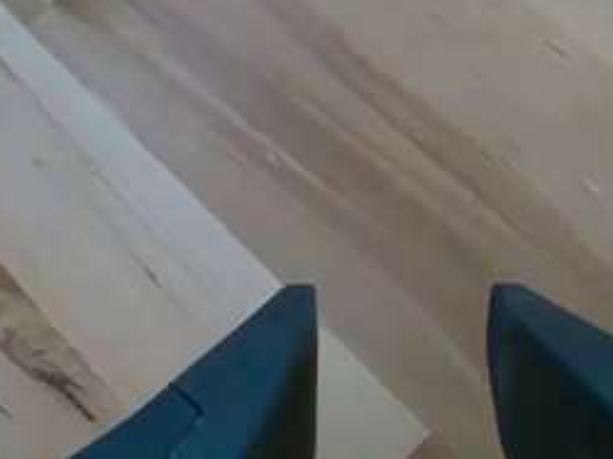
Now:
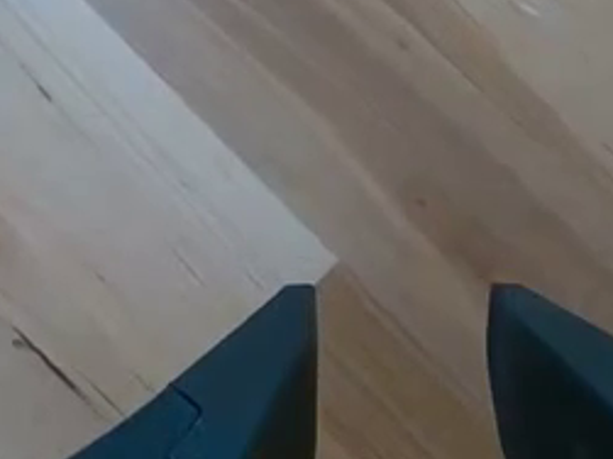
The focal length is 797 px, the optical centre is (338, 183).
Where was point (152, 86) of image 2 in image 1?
[251, 267]
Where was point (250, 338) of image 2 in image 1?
on the gripper
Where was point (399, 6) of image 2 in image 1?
[474, 187]
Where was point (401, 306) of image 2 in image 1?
out of view
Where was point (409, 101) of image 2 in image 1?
[488, 275]
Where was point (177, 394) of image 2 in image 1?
on the gripper
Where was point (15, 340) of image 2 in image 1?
out of view
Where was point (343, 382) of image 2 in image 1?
out of view
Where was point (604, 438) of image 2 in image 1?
on the gripper
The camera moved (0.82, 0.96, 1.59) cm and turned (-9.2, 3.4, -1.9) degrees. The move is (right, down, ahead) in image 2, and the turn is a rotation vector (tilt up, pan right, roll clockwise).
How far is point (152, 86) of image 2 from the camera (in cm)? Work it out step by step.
In image 1: (251, 267)
Lens distortion: small
With the camera's turn undone = (251, 267) rotated by (9.2, -3.4, 1.9) degrees = (202, 135)
Disparity in x = 202 - 152 = 50 px
Pixels from centre = 202 - 338 = -136 px
Depth = (focal length * move right - pixels from centre * move ahead) / disparity = (797 * 0.82 - (-136) * 1.59) / 50 = (653.54 - (-216.24)) / 50 = 869.78 / 50 = 17.4 cm
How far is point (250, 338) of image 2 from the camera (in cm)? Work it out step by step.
In image 1: it moves with the camera, so can't triangulate
Estimated depth ≈ 8.6 cm
